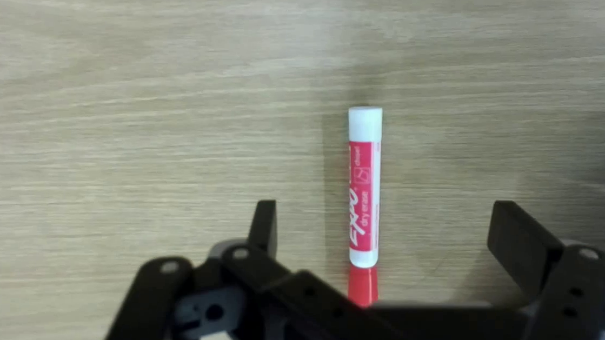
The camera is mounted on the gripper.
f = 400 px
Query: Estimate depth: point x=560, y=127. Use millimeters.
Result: Around 214 millimeters
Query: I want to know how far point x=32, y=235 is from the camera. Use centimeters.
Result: Around 25.4 centimeters
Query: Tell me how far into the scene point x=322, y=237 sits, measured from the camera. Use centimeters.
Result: Around 23.8 centimeters
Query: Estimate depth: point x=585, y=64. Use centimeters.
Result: Around 20.6 centimeters
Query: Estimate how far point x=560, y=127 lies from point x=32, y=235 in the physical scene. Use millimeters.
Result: Around 320 millimeters
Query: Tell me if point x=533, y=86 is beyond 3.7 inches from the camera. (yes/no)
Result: Yes
